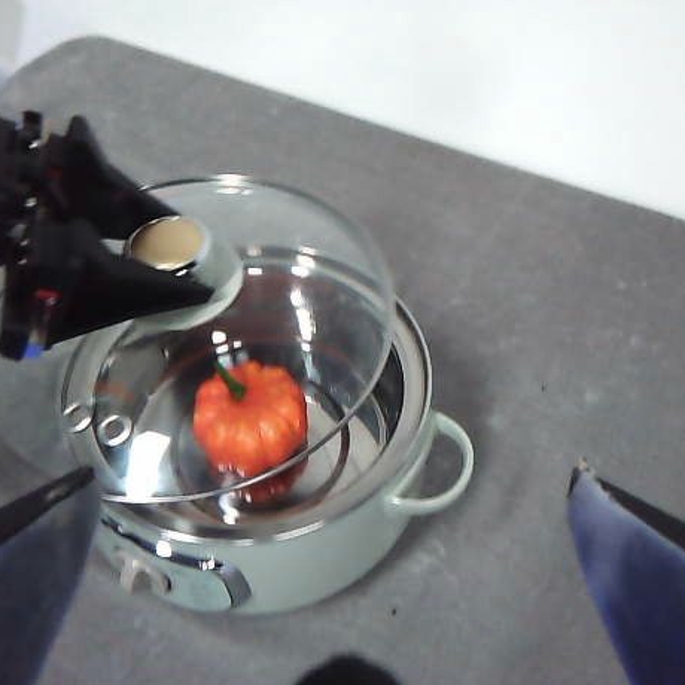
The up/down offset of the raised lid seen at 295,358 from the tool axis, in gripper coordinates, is 12.1 cm down.
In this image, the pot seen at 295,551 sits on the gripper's left.
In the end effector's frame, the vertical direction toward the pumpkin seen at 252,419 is down.
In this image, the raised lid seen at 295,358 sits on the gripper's left.
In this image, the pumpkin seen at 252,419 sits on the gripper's left.
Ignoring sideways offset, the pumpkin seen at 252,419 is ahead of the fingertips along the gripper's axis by 28.7 cm.
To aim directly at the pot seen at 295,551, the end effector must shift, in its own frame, down.
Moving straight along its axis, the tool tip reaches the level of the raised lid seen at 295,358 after 37.8 cm.
